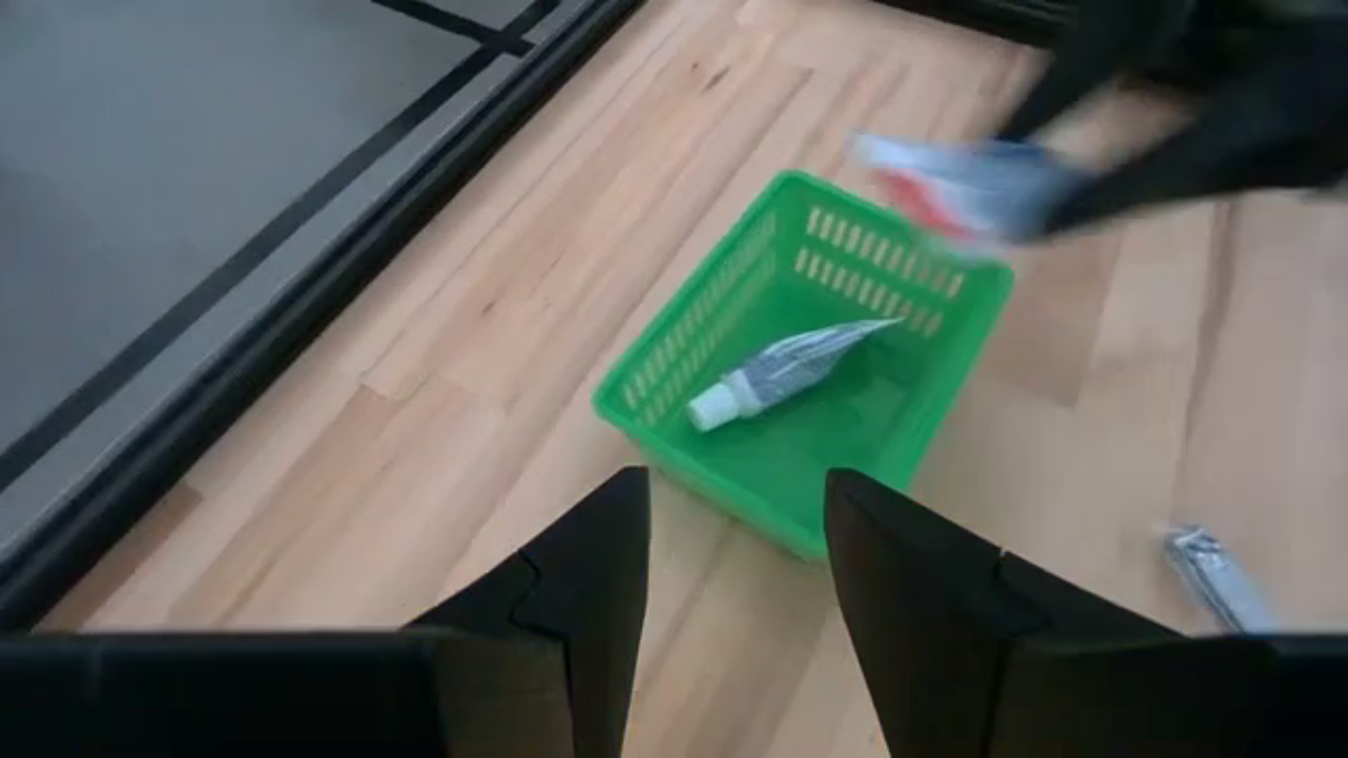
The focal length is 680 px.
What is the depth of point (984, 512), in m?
0.29
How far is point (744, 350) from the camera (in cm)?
32.5
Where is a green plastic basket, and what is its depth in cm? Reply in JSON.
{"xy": [845, 316], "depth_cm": 33.7}
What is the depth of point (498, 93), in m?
0.40
